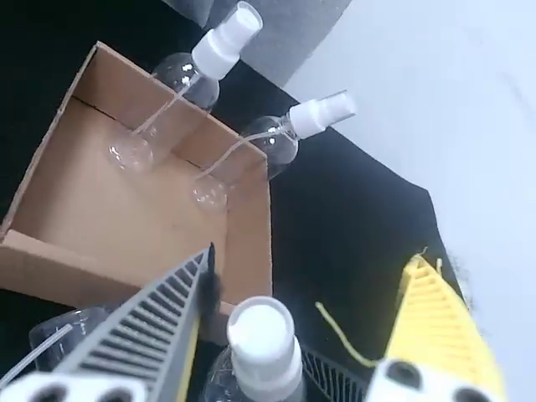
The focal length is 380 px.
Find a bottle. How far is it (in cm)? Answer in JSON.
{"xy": [193, 74], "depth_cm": 23.5}
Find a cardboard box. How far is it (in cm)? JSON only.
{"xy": [94, 229], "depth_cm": 25.1}
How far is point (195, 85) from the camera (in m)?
0.238
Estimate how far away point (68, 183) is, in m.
0.256
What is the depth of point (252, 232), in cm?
30.9
